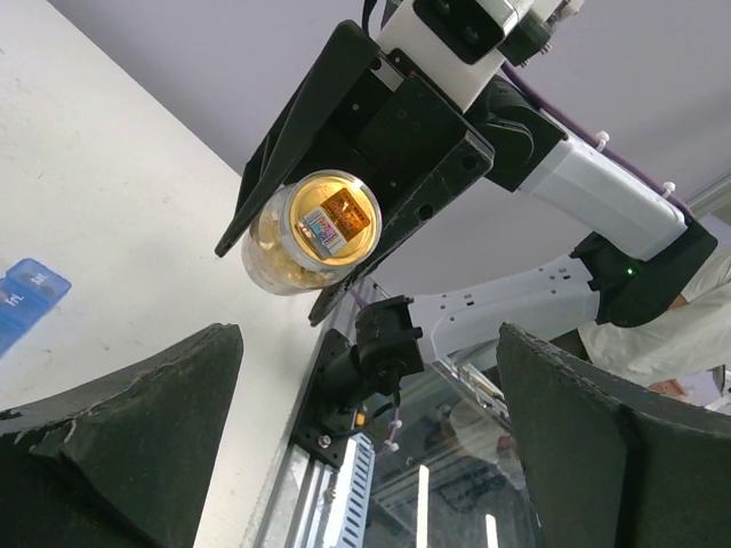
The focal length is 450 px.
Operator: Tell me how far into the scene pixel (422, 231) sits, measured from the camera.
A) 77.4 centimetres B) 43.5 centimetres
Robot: A)
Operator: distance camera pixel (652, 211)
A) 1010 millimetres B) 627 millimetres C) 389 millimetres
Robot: C)
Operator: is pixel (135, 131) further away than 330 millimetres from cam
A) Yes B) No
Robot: A)
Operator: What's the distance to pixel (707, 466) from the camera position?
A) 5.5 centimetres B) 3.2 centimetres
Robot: A)
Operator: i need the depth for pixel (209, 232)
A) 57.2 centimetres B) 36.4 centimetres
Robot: A)
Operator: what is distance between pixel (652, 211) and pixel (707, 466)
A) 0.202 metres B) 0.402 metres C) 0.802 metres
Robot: B)
